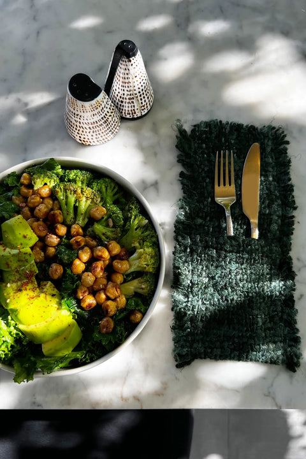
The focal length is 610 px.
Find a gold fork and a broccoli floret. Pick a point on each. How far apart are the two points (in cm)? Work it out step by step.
Gold fork: at (225, 189), depth ≈ 73.5 cm
Broccoli floret: at (136, 227), depth ≈ 70.2 cm
Difference in the image plane ≈ 11.6 cm
Depth difference = 73.5 - 70.2 = 3.3 cm
Total distance = √(difference in the image plane² + depth difference²) = √(11.6² + 3.3²) = 12.1 cm
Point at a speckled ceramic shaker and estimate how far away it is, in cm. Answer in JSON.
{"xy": [129, 81], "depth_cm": 70.5}
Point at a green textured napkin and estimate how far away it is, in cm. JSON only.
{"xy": [236, 265], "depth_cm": 72.9}
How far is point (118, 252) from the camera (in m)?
0.695
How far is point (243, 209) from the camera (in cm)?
72.9
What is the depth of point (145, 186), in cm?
76.5
